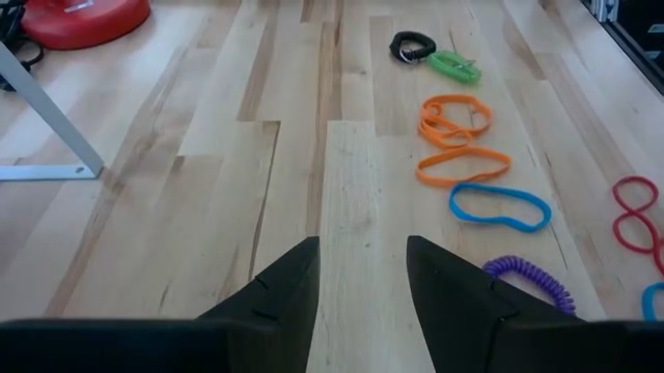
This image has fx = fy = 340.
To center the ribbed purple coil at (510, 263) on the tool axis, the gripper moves 103 mm right and 63 mm down.
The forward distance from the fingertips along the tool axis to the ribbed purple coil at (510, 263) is 90 mm.
